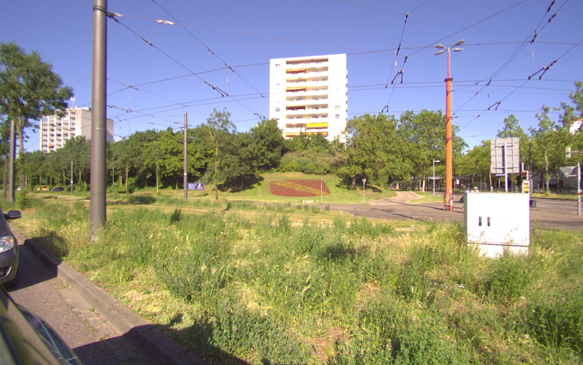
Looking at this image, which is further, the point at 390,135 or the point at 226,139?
the point at 390,135

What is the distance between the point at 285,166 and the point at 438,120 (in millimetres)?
39543

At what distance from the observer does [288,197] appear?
138ft

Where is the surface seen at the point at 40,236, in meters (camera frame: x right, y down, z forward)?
(-6.36, 1.38, 7.82)

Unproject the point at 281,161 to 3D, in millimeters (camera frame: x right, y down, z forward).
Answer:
(-900, -3432, 53970)

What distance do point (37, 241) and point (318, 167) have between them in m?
47.0

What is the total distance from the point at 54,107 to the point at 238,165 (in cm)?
2890

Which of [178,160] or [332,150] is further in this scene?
[332,150]

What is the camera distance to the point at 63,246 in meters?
6.50

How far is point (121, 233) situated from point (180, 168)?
153ft

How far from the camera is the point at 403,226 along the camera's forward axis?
39.0 feet

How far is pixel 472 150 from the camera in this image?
77.1m

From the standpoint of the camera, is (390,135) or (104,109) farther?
(390,135)

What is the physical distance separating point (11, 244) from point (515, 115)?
67170 millimetres

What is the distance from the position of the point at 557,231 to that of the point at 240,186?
4399 cm

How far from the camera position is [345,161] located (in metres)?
53.3

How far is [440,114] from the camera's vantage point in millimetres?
67733

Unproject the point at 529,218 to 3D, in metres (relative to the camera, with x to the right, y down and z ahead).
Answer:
(4.99, 0.74, 6.25)

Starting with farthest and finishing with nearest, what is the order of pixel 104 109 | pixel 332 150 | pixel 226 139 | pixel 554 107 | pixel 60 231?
pixel 332 150 > pixel 554 107 > pixel 226 139 > pixel 60 231 > pixel 104 109

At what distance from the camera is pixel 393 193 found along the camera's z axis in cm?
5661

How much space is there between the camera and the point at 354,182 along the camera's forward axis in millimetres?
48075

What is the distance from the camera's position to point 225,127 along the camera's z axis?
957 inches

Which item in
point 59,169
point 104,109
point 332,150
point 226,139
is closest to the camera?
point 104,109
